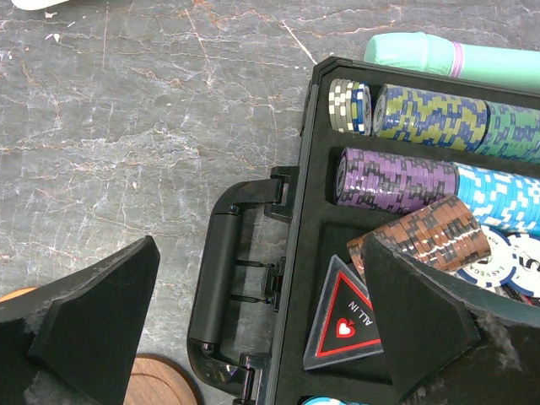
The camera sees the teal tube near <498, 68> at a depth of 28.7 cm.
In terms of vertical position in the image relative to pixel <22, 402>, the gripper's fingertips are further up.
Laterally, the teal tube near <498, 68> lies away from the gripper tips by 18.8 cm right.
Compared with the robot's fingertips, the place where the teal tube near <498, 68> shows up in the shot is higher.
